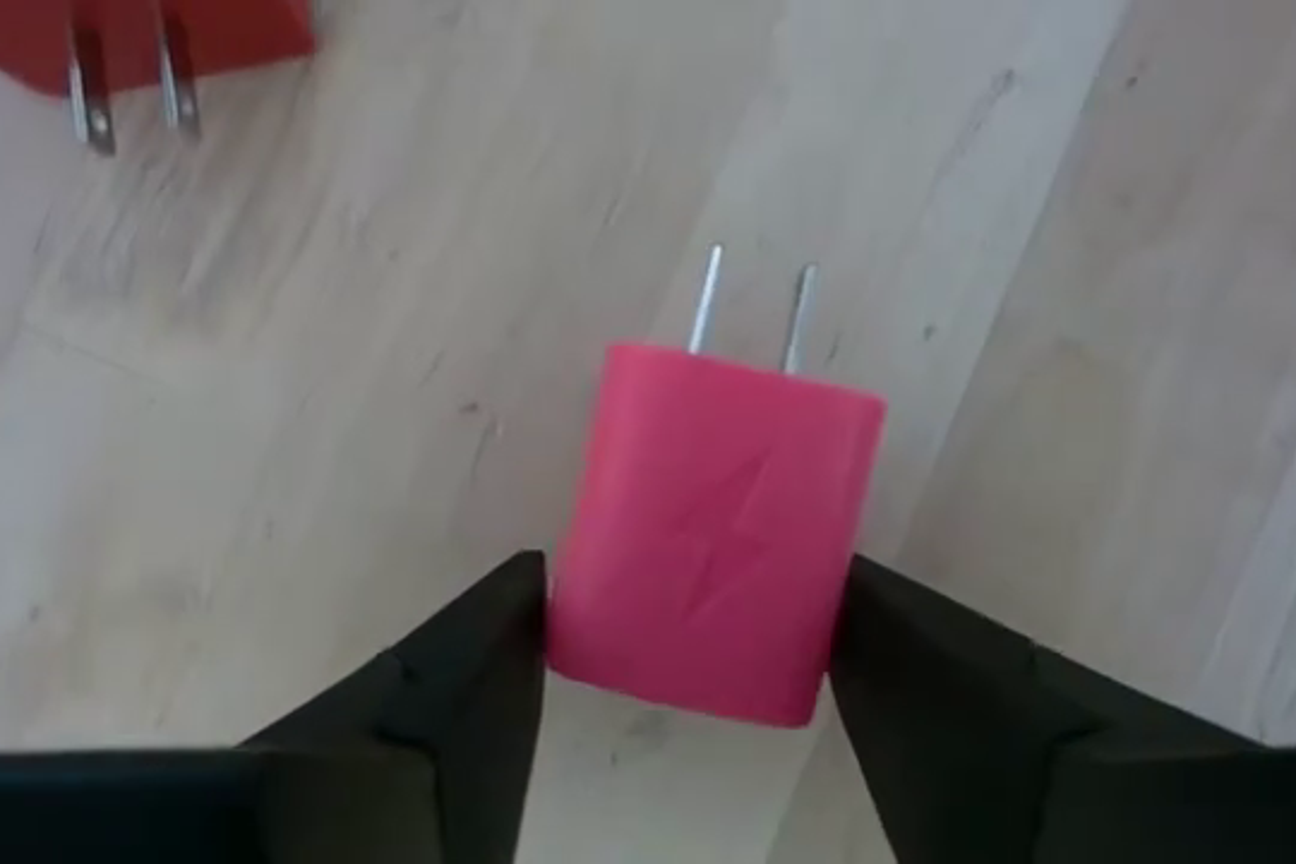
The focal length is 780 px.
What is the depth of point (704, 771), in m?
0.12
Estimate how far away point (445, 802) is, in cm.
6.1
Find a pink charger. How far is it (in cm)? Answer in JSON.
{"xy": [704, 560], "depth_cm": 8.7}
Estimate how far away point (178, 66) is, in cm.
11.4
